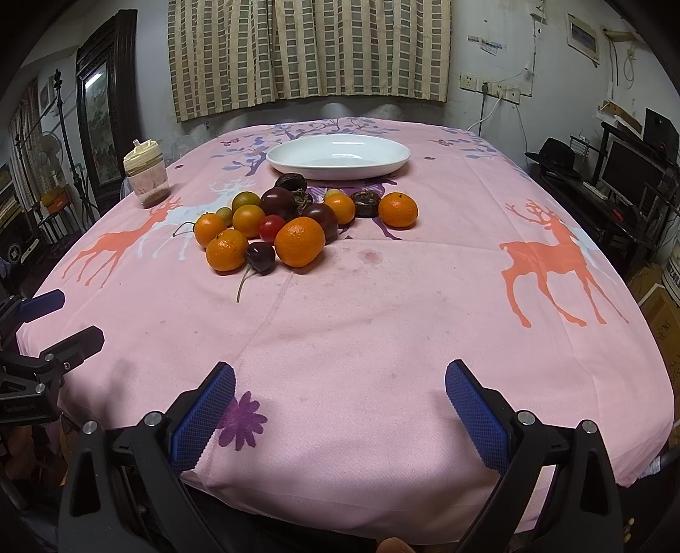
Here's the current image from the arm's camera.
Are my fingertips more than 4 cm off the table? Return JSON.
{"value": false}
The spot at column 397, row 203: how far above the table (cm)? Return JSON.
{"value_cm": 2.8}
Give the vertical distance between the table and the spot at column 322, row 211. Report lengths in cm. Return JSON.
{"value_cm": 3.1}
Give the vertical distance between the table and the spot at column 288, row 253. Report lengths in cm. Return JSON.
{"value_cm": 1.7}
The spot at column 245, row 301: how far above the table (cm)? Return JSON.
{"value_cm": 0.0}
